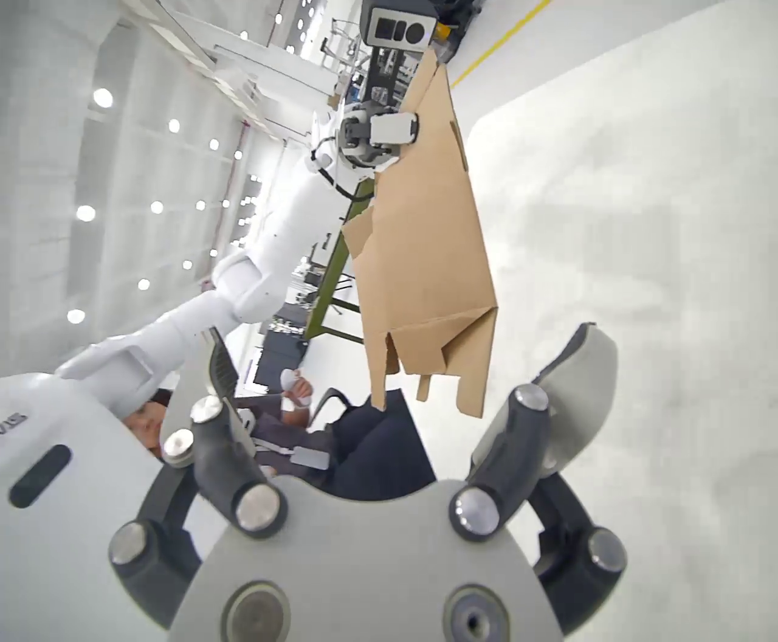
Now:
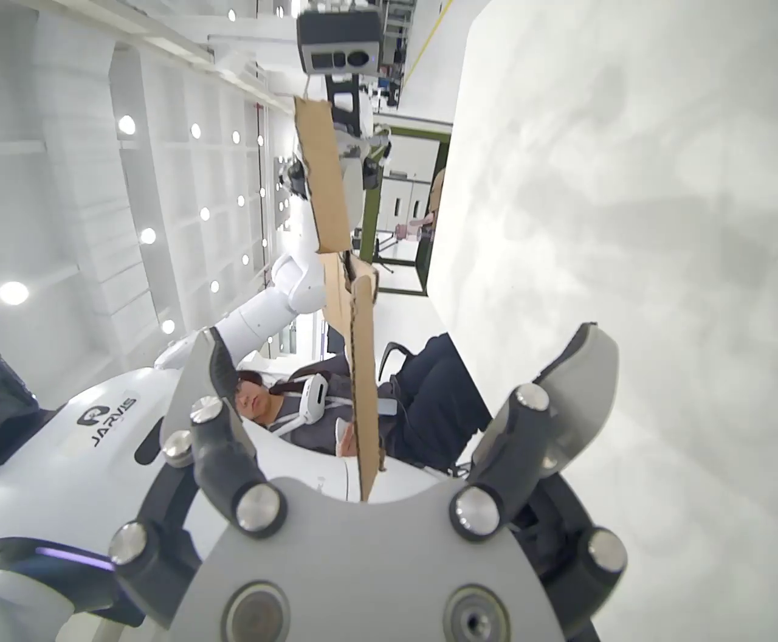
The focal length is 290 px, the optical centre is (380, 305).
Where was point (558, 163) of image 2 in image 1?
[554, 261]
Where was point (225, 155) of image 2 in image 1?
[197, 157]
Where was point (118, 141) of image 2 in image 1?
[88, 110]
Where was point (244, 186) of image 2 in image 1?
[208, 193]
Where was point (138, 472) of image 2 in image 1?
[12, 515]
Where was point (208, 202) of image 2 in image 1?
[165, 197]
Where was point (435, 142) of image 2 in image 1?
hidden
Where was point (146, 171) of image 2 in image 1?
[107, 148]
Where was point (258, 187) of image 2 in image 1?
[222, 198]
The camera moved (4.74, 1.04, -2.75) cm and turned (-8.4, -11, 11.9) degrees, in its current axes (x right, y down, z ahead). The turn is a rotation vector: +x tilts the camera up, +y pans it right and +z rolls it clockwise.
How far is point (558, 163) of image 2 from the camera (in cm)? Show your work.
Same point in image 1: (554, 261)
Lens distortion: too large to triangulate
Estimated depth ≈ 29.3 cm
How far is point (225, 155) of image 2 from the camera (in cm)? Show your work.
Same point in image 1: (197, 157)
Lens distortion: small
Corrected for the turn = (197, 157) rotated by (8.4, 11, -11.9) degrees = (228, 154)
Disparity in x = 228 − 225 = 3 px, too small to triangulate
Estimated depth ≈ 588.3 cm
